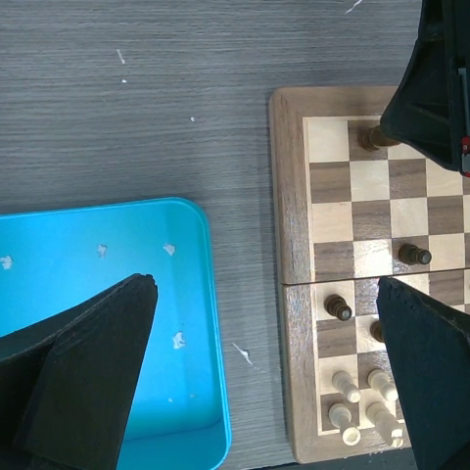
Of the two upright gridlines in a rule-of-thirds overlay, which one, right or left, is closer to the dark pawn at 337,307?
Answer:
right
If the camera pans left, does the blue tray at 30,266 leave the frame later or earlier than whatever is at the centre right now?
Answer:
later
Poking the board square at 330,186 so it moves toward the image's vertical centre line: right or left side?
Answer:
right
